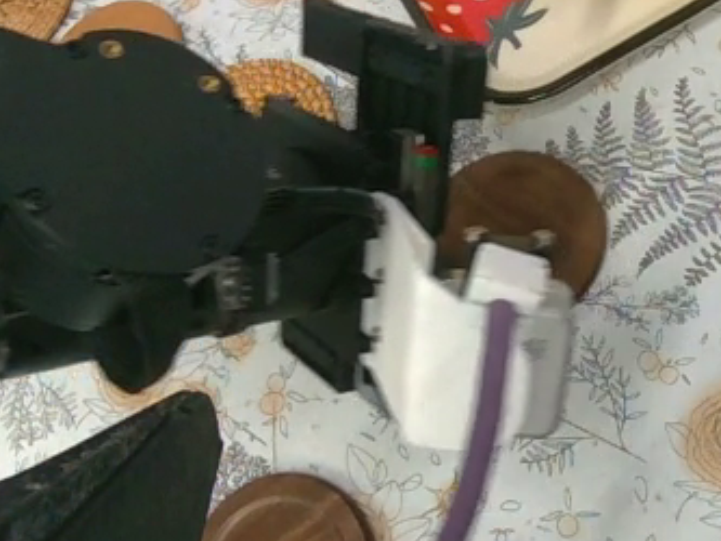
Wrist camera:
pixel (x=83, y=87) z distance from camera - 20.4 cm
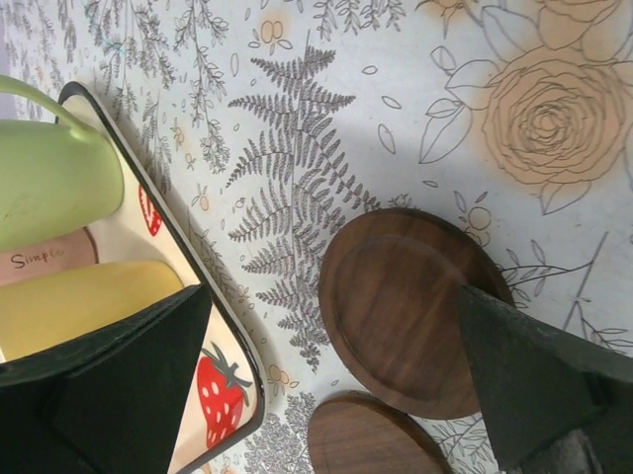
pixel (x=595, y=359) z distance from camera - 7.9 cm
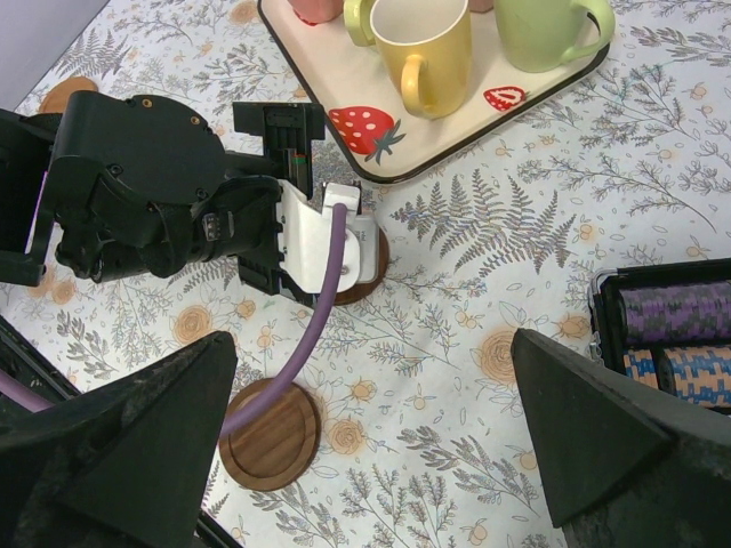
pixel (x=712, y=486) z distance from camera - 6.0 cm
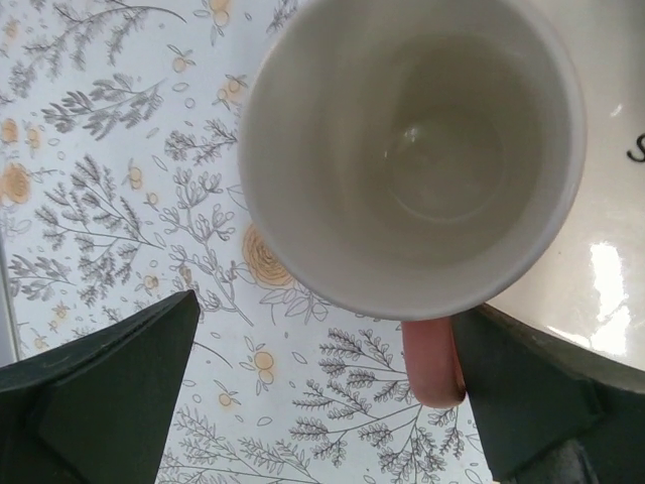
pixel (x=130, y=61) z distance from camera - 26.5 cm
